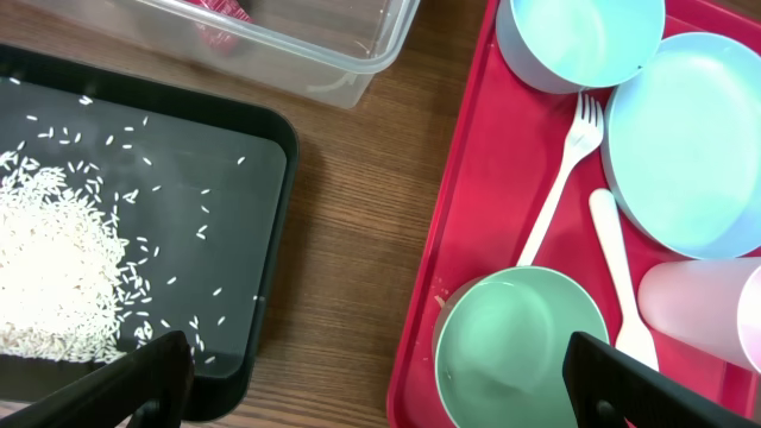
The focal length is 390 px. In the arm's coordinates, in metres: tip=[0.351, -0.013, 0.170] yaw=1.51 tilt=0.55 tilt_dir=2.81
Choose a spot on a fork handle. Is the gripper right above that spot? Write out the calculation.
Fork handle: at (538, 237)
Where the gripper would land: (336, 281)
Offset right in the picture ~ 0.150 m
Offset up in the picture ~ 0.033 m
Picture right, in the arm's axes = (cos(yaw), sin(yaw)) = (cos(1.51), sin(1.51)) = (0.061, 0.998)
Picture up, in the arm's axes = (-sin(yaw), cos(yaw)) = (-0.998, 0.061)
Move = offset right * picture right + offset up * picture up = 0.150 * (0.061, 0.998) + 0.033 * (-0.998, 0.061) = (-0.024, 0.152) m
New position = tip + move = (0.351, -0.013) + (-0.024, 0.152) = (0.327, 0.139) m
Length of the move = sqrt((-0.024)**2 + 0.152**2) = 0.154 m
Lined up (within 0.02 m)? 0.154 >= 0.02, so no
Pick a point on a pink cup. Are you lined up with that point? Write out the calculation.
Pink cup: at (698, 293)
Where the gripper would land: (336, 281)
Offset right in the picture ~ 0.239 m
Offset up in the picture ~ -0.004 m
Picture right, in the arm's axes = (cos(yaw), sin(yaw)) = (cos(1.51), sin(1.51)) = (0.061, 0.998)
Picture up, in the arm's axes = (-sin(yaw), cos(yaw)) = (-0.998, 0.061)
Move = offset right * picture right + offset up * picture up = 0.239 * (0.061, 0.998) + (-0.004) * (-0.998, 0.061) = (0.019, 0.238) m
New position = tip + move = (0.351, -0.013) + (0.019, 0.238) = (0.370, 0.225) m
Length of the move = sqrt(0.019**2 + 0.238**2) = 0.239 m
Lined up (within 0.02 m)? 0.239 >= 0.02, so no
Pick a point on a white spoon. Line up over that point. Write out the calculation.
White spoon: at (635, 344)
Where the gripper would land: (336, 281)
Offset right in the picture ~ 0.233 m
Offset up in the picture ~ -0.050 m
Picture right, in the arm's axes = (cos(yaw), sin(yaw)) = (cos(1.51), sin(1.51)) = (0.061, 0.998)
Picture up, in the arm's axes = (-sin(yaw), cos(yaw)) = (-0.998, 0.061)
Move = offset right * picture right + offset up * picture up = 0.233 * (0.061, 0.998) + (-0.050) * (-0.998, 0.061) = (0.064, 0.229) m
New position = tip + move = (0.351, -0.013) + (0.064, 0.229) = (0.415, 0.216) m
Length of the move = sqrt(0.064**2 + 0.229**2) = 0.238 m
Lined up to begin with (within 0.02 m)? 0.238 >= 0.02, so no
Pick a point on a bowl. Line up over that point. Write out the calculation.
Bowl: at (579, 43)
Where the gripper would land: (336, 281)
Offset right in the picture ~ 0.191 m
Offset up in the picture ~ 0.191 m
Picture right, in the arm's axes = (cos(yaw), sin(yaw)) = (cos(1.51), sin(1.51)) = (0.061, 0.998)
Picture up, in the arm's axes = (-sin(yaw), cos(yaw)) = (-0.998, 0.061)
Move = offset right * picture right + offset up * picture up = 0.191 * (0.061, 0.998) + 0.191 * (-0.998, 0.061) = (-0.179, 0.202) m
New position = tip + move = (0.351, -0.013) + (-0.179, 0.202) = (0.172, 0.189) m
Length of the move = sqrt((-0.179)**2 + 0.202**2) = 0.270 m
Lined up to begin with (within 0.02 m)? 0.270 >= 0.02, so no
